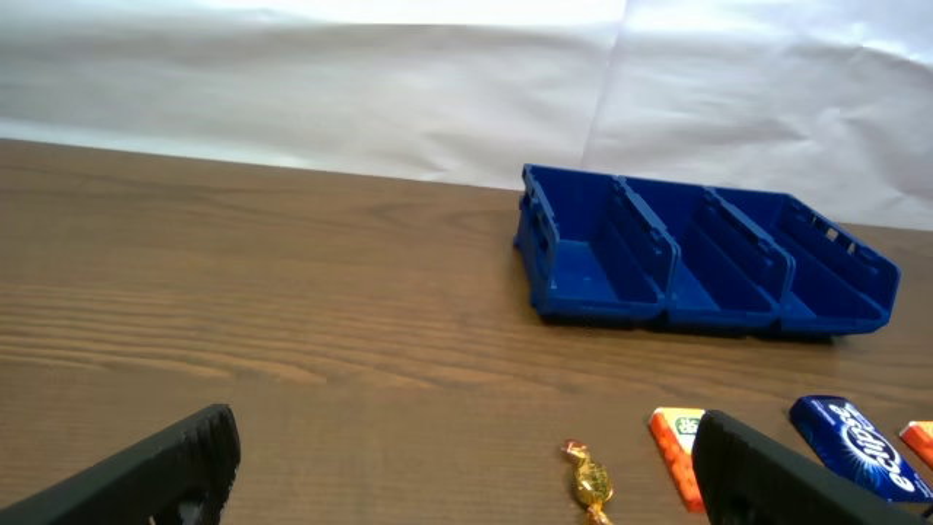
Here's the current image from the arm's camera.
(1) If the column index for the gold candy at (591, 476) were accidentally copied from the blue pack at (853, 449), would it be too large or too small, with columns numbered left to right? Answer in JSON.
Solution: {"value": "too large"}
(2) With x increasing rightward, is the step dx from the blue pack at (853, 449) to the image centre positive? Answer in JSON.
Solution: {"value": "no"}
